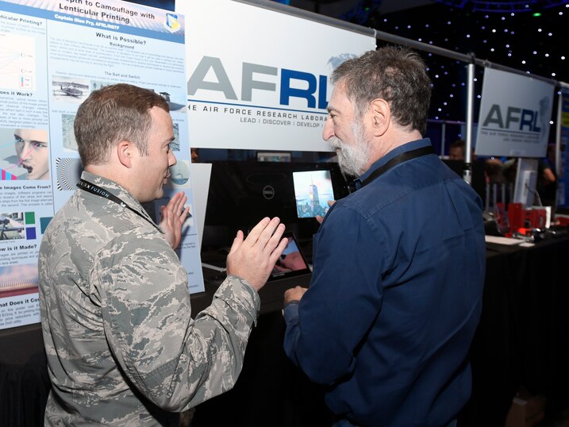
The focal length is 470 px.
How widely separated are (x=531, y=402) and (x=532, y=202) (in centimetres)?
165

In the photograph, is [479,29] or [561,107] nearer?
[561,107]

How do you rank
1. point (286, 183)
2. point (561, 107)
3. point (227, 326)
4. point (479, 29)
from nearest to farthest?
point (227, 326), point (286, 183), point (561, 107), point (479, 29)

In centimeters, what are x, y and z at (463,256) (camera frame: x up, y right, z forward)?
(-11, 46, 119)

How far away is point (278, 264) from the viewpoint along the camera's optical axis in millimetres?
1997

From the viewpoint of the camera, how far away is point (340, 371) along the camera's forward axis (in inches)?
43.8

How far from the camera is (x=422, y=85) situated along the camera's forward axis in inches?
47.8

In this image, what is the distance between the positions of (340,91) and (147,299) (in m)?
0.75

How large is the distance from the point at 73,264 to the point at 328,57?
6.12ft

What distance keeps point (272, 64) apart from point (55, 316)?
5.24ft

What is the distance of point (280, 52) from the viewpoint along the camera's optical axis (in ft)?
7.46

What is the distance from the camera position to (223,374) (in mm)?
1016

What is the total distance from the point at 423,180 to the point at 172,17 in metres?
1.19

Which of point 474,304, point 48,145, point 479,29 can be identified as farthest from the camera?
point 479,29

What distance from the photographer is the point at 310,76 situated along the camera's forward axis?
2399mm

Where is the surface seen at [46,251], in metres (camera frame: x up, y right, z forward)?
(-0.09, -0.54, 1.07)

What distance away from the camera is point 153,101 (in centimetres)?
111

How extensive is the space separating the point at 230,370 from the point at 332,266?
0.32 m

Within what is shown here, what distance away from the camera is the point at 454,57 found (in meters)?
3.22

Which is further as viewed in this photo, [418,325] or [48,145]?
[48,145]

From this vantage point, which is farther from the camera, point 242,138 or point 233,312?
point 242,138

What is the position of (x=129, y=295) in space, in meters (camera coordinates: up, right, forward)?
(-0.16, -0.29, 0.89)

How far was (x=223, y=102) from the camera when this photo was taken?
82.7 inches
